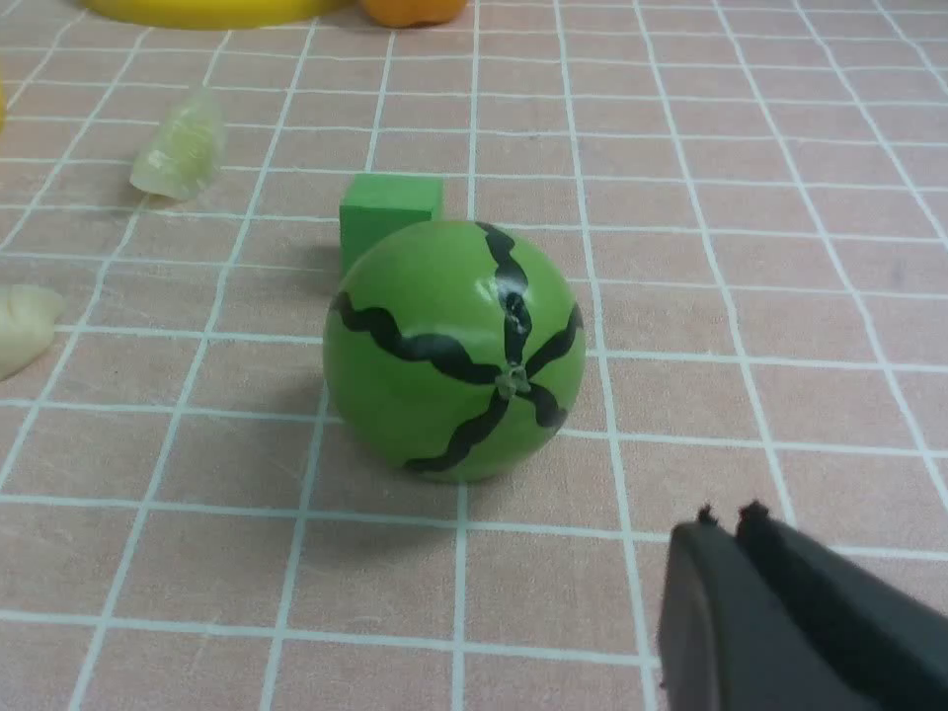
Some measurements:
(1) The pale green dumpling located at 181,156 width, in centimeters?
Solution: About 3.5 centimeters.
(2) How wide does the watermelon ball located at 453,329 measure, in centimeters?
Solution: About 7.4 centimeters.
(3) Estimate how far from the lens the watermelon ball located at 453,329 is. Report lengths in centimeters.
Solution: About 23.5 centimeters.
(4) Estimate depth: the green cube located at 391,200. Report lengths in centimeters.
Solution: About 33.1 centimeters.
